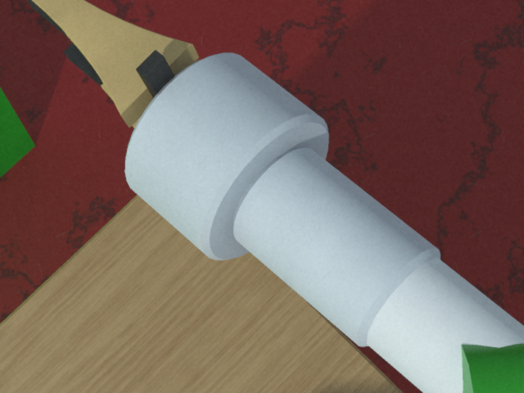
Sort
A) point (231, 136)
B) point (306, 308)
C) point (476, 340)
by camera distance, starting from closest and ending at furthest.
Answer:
point (476, 340) < point (231, 136) < point (306, 308)

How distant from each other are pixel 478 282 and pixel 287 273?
40.40 inches

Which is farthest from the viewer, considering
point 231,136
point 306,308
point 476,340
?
point 306,308

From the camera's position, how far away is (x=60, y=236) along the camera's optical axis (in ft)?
4.779

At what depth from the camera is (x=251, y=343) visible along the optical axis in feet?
2.237

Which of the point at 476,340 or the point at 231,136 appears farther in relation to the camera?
the point at 231,136

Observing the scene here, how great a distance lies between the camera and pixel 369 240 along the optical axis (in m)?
0.446

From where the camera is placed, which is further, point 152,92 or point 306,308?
point 306,308

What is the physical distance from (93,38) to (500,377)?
8.94 inches

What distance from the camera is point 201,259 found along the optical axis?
69.4cm

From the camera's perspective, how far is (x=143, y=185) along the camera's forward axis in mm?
486

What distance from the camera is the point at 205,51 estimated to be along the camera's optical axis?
152.3cm

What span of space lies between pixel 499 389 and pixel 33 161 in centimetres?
114.6

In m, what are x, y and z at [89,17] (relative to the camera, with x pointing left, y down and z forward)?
(0.076, -0.079, 0.505)

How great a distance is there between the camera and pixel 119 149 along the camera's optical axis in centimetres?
148.7

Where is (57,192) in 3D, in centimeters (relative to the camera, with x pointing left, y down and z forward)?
(26.3, -0.5, 147.1)

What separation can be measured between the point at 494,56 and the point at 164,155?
1127mm

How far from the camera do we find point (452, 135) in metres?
1.499

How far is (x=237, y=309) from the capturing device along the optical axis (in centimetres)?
68.7

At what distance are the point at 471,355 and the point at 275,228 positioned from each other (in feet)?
0.310

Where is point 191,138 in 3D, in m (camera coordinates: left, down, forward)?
(0.029, -0.024, 0.464)

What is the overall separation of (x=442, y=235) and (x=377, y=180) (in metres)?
0.109
